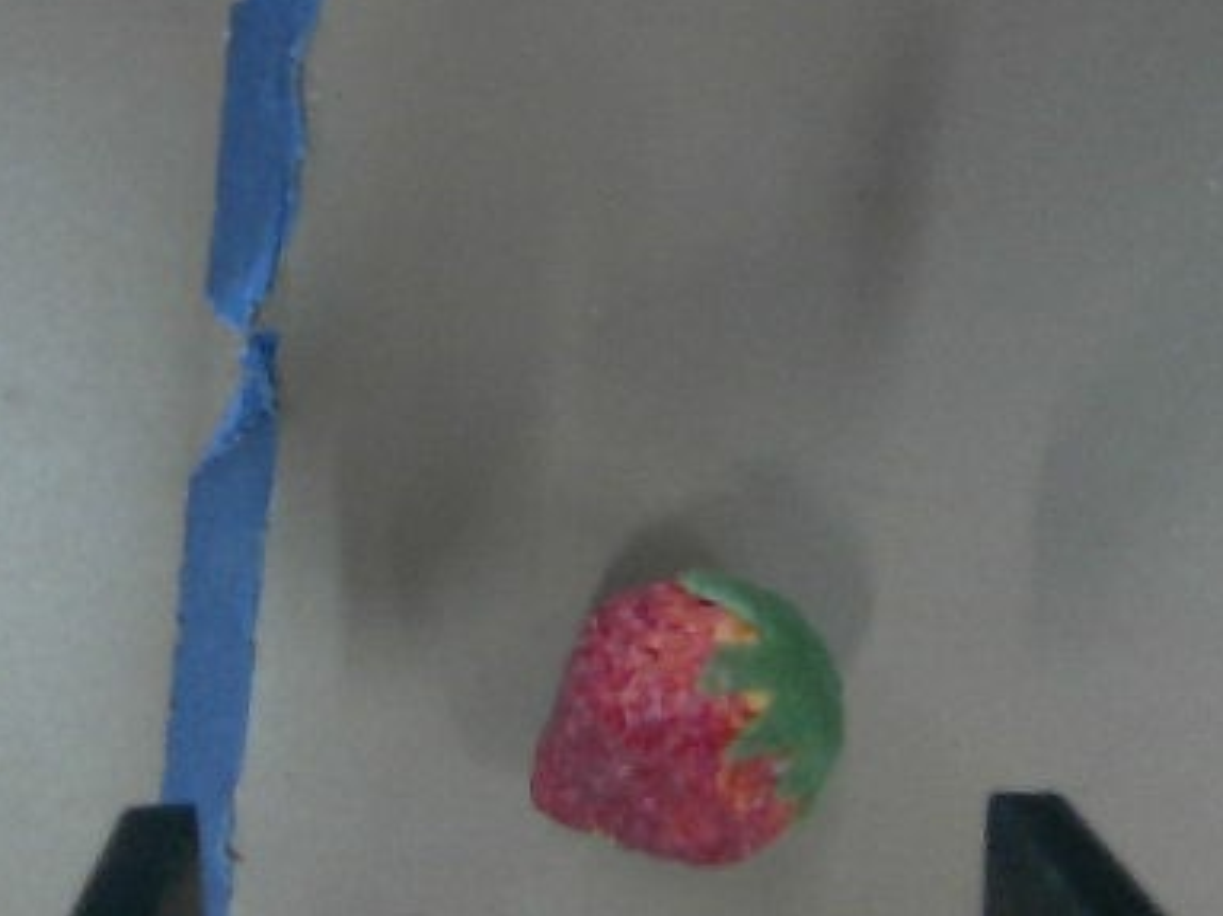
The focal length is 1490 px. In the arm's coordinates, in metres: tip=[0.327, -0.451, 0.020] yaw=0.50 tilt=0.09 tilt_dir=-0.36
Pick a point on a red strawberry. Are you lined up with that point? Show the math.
Red strawberry: at (694, 735)
Spot straight below the gripper: (579, 820)
Offset right in the image: about 0.011 m
Offset up in the image: about 0.014 m
Image right, in the arm's axes = (cos(yaw), sin(yaw)) = (cos(0.50), sin(0.50)) = (0.878, 0.479)
Image up, in the arm's axes = (-sin(yaw), cos(yaw)) = (-0.479, 0.878)
Move = offset right * image right + offset up * image up = 0.011 * (0.878, 0.479) + 0.014 * (-0.479, 0.878) = (0.003, 0.018) m
New position = tip + move = (0.327, -0.451) + (0.003, 0.018) = (0.330, -0.433) m
Distance to move = sqrt(0.003^2 + 0.018^2) = 0.018 m
Lined up (within 0.02 m)? 0.018 < 0.02, so yes
